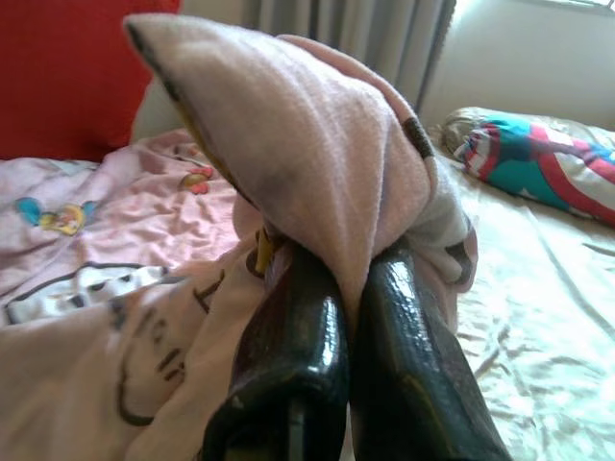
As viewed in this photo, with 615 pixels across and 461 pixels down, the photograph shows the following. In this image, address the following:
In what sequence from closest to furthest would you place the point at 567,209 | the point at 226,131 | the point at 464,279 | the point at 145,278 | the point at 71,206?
the point at 226,131
the point at 464,279
the point at 145,278
the point at 71,206
the point at 567,209

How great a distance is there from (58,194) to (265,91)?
0.646 m

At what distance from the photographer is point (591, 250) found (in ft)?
2.914

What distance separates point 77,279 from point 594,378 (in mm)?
747

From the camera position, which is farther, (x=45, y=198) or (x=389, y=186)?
(x=45, y=198)

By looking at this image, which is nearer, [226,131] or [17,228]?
[226,131]

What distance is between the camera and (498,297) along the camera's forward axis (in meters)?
0.686

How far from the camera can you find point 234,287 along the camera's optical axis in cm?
11.3

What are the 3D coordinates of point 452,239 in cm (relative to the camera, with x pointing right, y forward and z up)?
(3.8, 9.6, -0.3)

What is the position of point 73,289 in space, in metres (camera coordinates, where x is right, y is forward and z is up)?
(-0.291, 0.487, -0.079)

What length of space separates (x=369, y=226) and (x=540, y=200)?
1196 millimetres

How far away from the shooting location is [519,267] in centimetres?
78.6

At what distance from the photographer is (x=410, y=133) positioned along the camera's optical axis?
78mm

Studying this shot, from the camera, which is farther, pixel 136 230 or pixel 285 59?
pixel 136 230

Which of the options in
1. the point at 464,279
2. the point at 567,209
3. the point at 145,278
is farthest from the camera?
the point at 567,209

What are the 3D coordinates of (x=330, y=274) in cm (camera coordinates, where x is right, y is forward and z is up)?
(0.5, 6.4, -0.8)

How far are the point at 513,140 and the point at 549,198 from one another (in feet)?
0.613

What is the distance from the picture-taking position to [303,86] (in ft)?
0.214

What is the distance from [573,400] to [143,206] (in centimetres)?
73.1

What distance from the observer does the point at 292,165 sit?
0.212 feet

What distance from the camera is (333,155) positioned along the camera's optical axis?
6.6 centimetres

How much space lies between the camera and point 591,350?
61.0 cm
